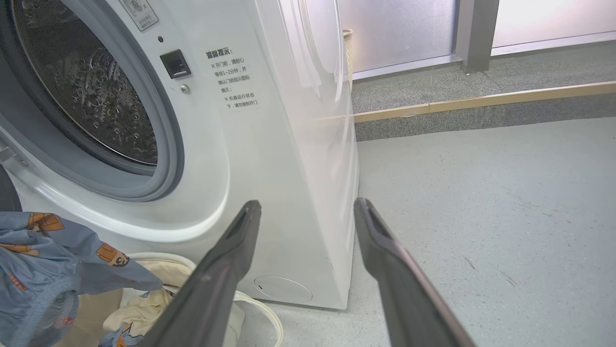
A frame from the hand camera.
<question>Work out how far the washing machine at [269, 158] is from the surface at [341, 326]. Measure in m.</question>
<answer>About 0.378 metres.</answer>
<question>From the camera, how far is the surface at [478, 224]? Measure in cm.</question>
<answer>Looks like 54.7 centimetres.</answer>
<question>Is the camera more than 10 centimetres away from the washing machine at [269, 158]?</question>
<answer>yes</answer>
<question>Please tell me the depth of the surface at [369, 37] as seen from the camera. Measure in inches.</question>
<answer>The camera is 41.0 inches from the surface at [369, 37].</answer>
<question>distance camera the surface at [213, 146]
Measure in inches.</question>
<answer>Roughly 10.4 inches.</answer>
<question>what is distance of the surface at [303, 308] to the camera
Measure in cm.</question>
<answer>I'd say 48.0 centimetres.</answer>
